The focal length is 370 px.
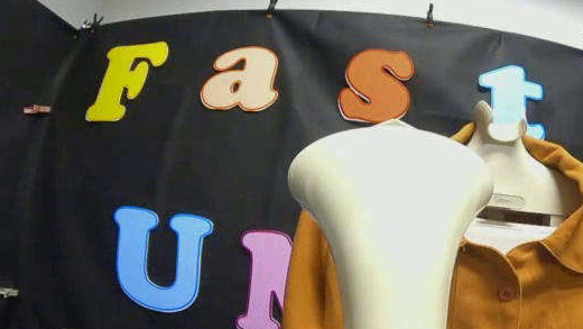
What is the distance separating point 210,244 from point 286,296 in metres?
0.64

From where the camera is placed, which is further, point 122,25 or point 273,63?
point 122,25

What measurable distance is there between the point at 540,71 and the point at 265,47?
82.6cm

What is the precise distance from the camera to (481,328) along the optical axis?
273mm

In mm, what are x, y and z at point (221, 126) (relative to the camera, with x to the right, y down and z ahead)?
(-199, -122, 1012)

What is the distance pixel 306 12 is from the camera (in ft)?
3.44

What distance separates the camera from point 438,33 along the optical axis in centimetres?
96.8

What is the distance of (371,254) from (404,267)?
0.01 meters

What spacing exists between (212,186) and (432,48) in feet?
2.46

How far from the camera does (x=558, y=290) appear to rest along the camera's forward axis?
0.26 metres

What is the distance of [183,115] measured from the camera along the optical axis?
40.96 inches

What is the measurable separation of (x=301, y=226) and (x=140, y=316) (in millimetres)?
848

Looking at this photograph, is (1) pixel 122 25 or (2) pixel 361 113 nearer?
(2) pixel 361 113

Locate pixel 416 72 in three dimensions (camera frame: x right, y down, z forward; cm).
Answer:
(32.8, -29.7, 94.2)

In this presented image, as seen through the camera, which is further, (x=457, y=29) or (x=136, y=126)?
(x=136, y=126)

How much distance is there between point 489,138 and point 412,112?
1.960 ft

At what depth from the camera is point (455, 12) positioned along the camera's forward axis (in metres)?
1.00

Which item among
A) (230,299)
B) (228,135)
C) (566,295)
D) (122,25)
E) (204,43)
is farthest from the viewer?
(122,25)

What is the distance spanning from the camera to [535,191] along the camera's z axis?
1.037ft

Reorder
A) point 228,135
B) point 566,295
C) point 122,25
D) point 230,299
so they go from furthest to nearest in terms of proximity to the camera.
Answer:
1. point 122,25
2. point 228,135
3. point 230,299
4. point 566,295

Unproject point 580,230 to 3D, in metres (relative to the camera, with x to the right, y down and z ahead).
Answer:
(0.270, 0.069, 0.264)

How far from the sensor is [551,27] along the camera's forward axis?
93.3 centimetres

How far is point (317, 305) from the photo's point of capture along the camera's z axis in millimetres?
332
